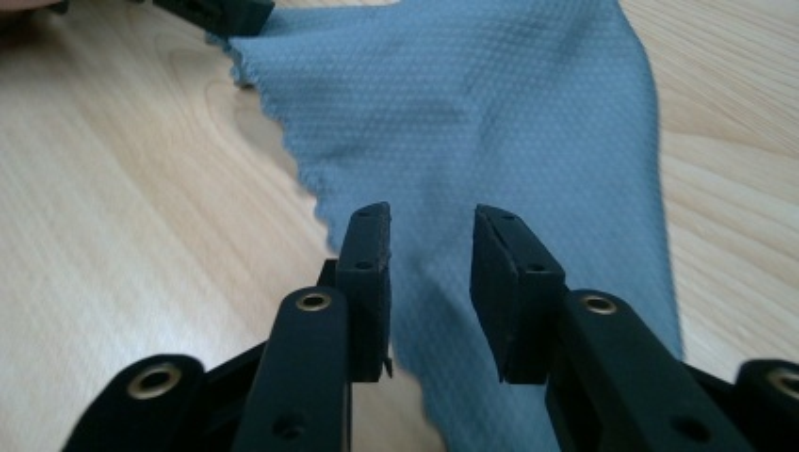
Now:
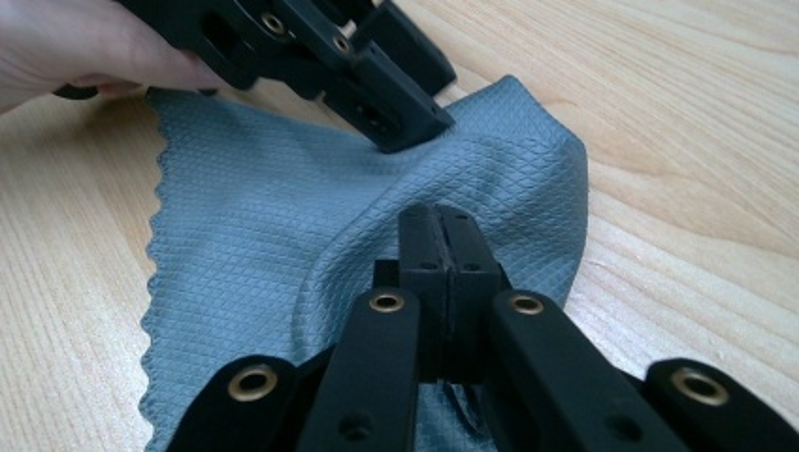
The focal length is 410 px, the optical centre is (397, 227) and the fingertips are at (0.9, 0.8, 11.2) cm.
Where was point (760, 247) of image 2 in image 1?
[727, 140]
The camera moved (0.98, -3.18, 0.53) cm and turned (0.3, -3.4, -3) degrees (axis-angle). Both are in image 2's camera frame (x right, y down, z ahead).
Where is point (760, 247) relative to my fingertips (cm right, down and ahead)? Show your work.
In image 1: (727, 140)
Lens distortion: small
Corrected for the turn = (727, 140) rotated by (-0.3, 3.4, 3) degrees = (773, 157)
Shift in y = 157 - 247 = -90 px
Pixels from centre = 157 - 227 = -70 px
Depth = (focal length * move down - pixels from centre * move ahead) / shift = (410 * (-3.18) - (-70) * 0.53) / (-90) = (-1303.8 - (-37.1)) / (-90) = -1266.7 / (-90) = 14.1 cm
Right of the camera = (x - centre x) * depth / focal length = (760 - 397) * 14.1 / 410 = 12.5 cm
Down from the camera = (y - centre y) * depth / focal length = (247 - 227) * 14.1 / 410 = 0.7 cm
Offset = (right, down, depth) - fingertips = (12.5, 0.7, 14.1) - (0.9, 0.8, 11.2) = (11.6, -0.1, 2.9) cm
Would the fingertips close on that exact spot? no
